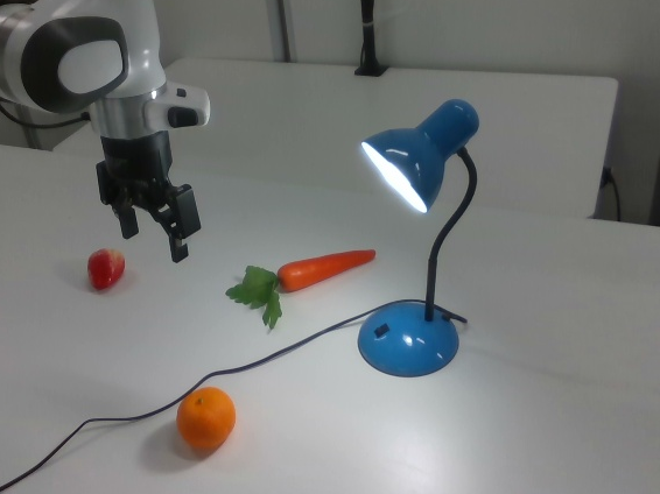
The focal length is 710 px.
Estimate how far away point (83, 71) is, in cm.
65.4
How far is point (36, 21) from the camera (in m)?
0.64
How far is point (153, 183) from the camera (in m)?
0.80
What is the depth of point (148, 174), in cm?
79.1
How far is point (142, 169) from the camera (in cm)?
78.6
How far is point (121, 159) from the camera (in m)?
0.78
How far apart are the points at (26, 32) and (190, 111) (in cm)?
18.9
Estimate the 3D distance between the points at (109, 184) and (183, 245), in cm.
12.6
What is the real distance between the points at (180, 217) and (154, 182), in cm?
5.0
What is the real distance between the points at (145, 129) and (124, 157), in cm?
4.3
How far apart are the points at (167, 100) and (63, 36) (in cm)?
14.2
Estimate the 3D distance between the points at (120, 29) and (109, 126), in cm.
11.2
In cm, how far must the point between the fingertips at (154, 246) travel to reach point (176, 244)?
5.9
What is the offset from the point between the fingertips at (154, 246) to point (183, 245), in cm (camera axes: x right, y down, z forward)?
4.3, -0.3, -4.4
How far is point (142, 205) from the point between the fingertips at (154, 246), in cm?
6.8
